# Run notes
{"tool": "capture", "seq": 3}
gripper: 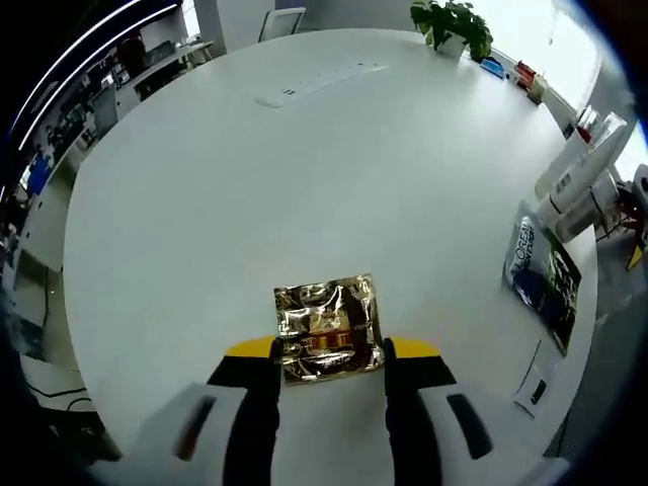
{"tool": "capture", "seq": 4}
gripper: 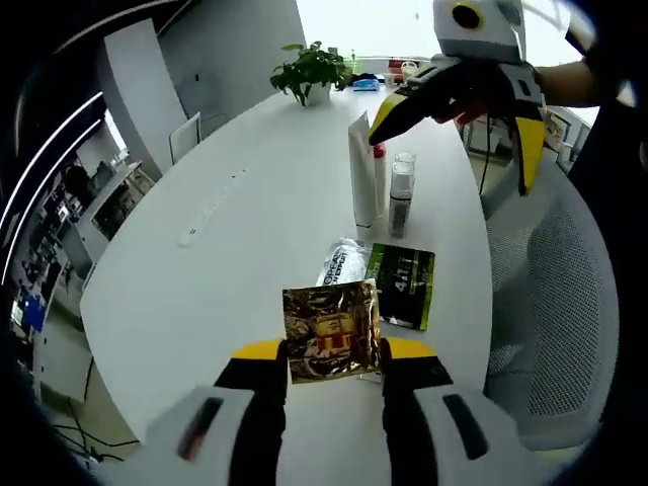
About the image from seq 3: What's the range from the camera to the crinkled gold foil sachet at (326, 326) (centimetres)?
Roughly 12.6 centimetres.

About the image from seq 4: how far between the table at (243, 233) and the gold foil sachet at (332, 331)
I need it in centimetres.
Roughly 32.8 centimetres.

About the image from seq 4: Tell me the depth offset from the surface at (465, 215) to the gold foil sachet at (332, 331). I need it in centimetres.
Roughly -21.0 centimetres.

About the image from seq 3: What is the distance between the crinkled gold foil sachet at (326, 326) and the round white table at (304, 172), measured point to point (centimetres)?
Roughly 12.9 centimetres.

